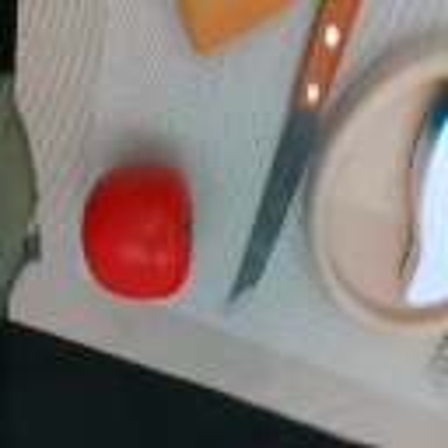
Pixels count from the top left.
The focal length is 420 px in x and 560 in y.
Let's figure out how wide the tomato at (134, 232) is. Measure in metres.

about 0.056 m

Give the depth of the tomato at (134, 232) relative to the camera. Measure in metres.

about 0.218 m

